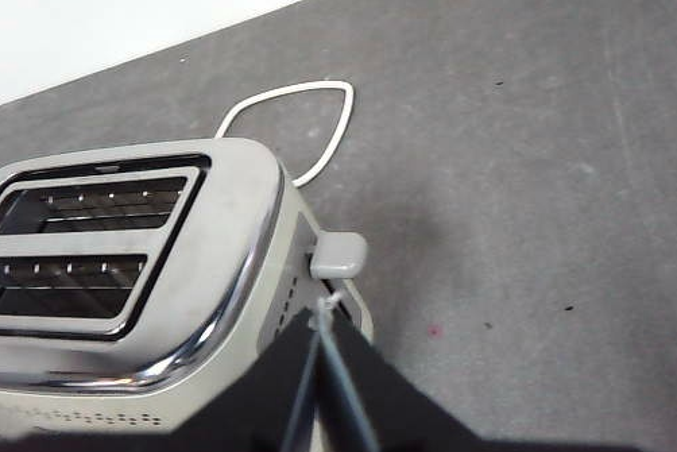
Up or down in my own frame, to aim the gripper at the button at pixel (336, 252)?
down
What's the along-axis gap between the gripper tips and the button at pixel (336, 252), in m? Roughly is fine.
0.18 metres
